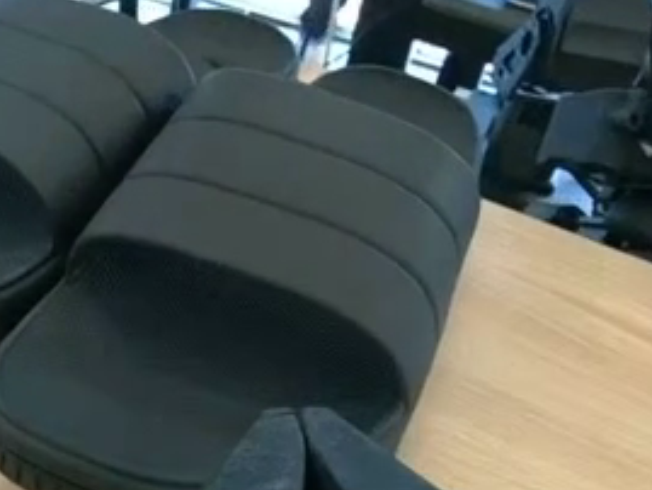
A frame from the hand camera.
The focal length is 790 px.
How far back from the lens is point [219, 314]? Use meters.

Close to 0.185 meters.

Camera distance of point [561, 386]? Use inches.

It's roughly 9.4 inches from the lens.

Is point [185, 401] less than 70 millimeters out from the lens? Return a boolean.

False

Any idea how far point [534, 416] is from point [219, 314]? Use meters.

Around 0.097 meters, point to point.

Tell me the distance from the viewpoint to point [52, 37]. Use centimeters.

Depth: 23.0 centimeters.

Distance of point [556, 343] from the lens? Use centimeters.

About 25.5 centimeters from the camera.

